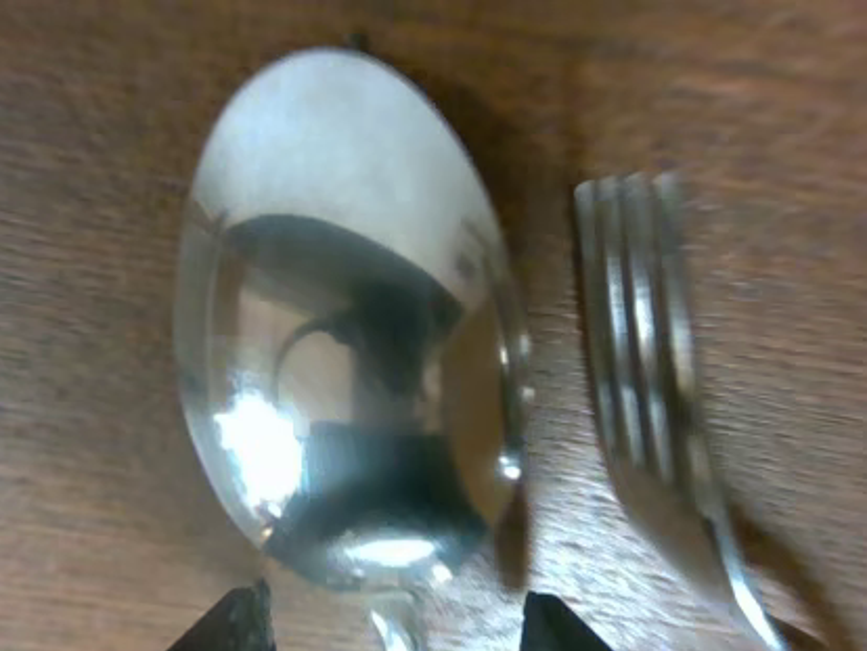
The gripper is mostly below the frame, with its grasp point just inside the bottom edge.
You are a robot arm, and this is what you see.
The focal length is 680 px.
* **finger alignment to the metal fork:** right: 0.030 meters, up: 0.055 meters
* **end effector to the metal fork axial:** 0.013 meters
